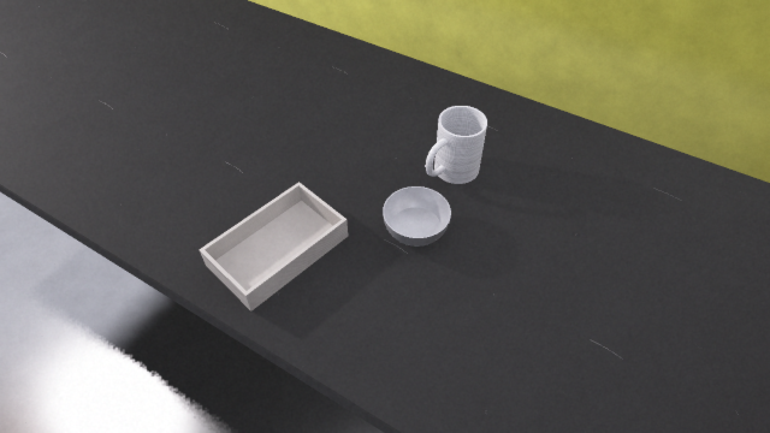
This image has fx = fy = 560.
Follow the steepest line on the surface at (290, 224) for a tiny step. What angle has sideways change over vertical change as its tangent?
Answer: 90 degrees
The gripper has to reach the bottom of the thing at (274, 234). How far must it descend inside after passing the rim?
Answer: 32 millimetres
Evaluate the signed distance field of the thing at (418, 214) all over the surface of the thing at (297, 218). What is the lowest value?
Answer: 50 millimetres
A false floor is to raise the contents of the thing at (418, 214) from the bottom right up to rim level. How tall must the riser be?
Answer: 32 millimetres
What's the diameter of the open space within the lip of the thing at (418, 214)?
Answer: 90 millimetres
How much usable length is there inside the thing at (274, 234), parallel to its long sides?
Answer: 160 millimetres
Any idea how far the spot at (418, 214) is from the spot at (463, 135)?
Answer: 156 millimetres
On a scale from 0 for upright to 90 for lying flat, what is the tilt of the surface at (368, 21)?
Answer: 0 degrees
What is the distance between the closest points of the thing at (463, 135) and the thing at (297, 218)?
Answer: 142 millimetres
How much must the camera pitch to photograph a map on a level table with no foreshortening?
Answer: 40 degrees
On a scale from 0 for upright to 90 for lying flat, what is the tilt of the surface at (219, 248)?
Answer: 2 degrees
